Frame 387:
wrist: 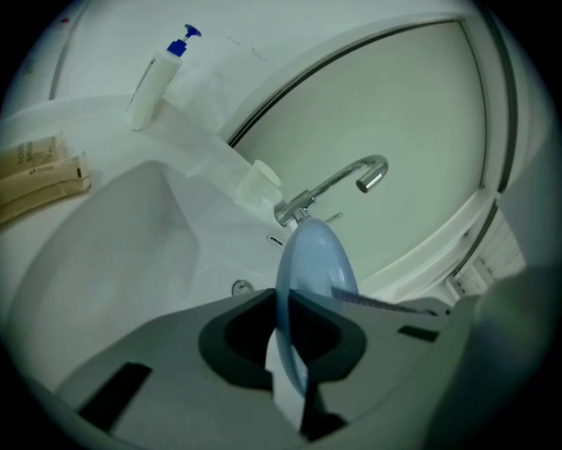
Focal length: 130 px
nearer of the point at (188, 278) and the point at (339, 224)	point at (188, 278)
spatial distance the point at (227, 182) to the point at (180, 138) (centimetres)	14
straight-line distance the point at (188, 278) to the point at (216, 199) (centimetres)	17
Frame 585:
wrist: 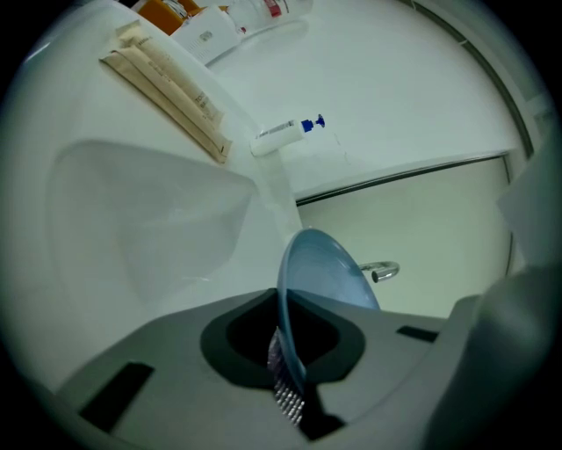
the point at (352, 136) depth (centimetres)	33
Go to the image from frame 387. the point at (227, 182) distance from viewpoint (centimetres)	25
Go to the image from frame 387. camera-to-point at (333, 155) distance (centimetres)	43
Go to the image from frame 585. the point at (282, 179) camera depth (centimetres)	39
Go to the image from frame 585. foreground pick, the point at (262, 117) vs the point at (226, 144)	point at (226, 144)
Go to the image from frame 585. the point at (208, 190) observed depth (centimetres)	22
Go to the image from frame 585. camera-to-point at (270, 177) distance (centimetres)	38
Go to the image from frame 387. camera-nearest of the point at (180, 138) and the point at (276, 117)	point at (180, 138)
